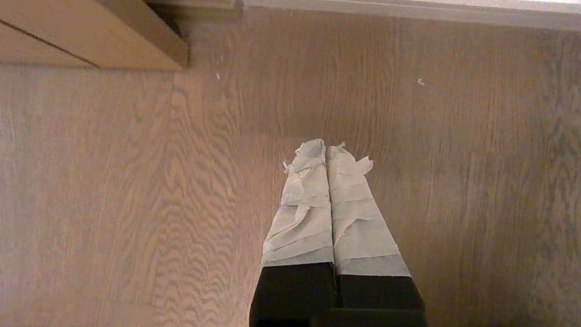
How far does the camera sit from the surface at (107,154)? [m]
0.58 m.
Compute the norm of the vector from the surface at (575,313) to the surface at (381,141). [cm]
44 cm.
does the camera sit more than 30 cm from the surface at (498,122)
Yep.
